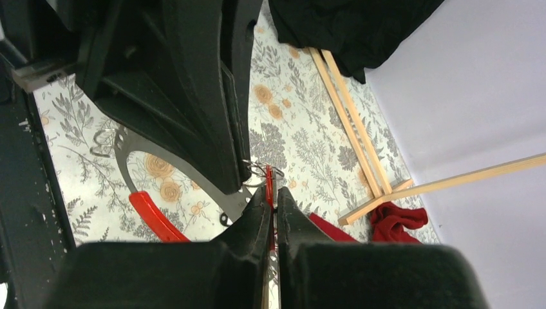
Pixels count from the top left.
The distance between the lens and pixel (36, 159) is 308 mm.
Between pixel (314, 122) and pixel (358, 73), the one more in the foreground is pixel (314, 122).
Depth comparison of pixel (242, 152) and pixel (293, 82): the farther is pixel (293, 82).
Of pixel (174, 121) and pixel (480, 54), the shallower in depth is pixel (174, 121).
